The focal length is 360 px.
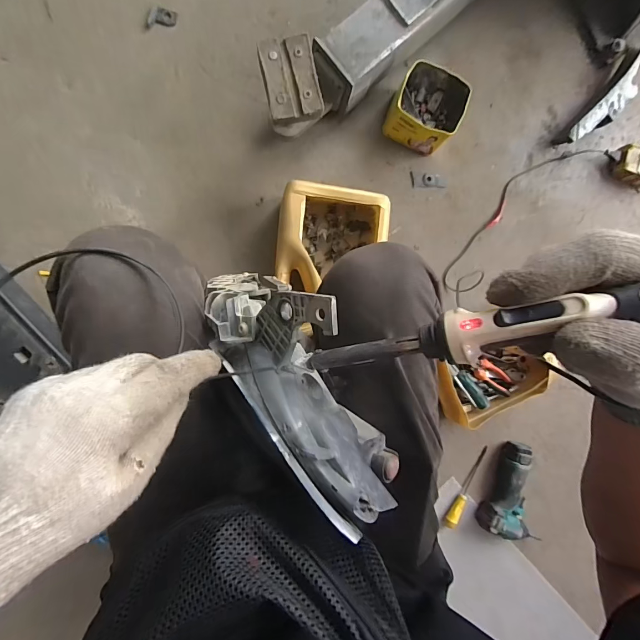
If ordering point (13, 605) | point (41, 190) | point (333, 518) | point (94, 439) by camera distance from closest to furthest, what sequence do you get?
point (94, 439), point (333, 518), point (41, 190), point (13, 605)

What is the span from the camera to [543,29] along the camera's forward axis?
0.838 metres

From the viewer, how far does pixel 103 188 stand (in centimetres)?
68.7

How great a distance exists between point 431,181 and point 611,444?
661mm

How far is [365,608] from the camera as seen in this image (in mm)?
213

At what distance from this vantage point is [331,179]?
739mm

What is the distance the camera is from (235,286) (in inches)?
15.53

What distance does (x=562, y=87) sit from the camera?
0.852m

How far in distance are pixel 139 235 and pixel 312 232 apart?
48.1 cm

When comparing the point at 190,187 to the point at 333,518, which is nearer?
the point at 333,518

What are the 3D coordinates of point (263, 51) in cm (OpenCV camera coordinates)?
(-8.7, -41.6, 55.8)

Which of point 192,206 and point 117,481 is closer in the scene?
point 117,481

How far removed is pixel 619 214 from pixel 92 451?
1.142 meters

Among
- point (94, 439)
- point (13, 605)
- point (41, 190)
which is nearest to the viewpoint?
point (94, 439)

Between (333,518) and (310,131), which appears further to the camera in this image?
(310,131)

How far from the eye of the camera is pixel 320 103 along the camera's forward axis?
1.876ft

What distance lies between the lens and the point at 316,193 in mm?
646

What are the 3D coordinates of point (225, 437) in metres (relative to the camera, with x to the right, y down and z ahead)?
(-0.086, 0.108, 0.329)

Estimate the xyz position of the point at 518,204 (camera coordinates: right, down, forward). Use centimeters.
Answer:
(45.9, -26.6, 83.3)

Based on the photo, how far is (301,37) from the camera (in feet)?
1.839

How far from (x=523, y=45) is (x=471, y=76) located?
17.1cm

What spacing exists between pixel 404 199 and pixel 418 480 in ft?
2.012

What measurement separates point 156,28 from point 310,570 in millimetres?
911
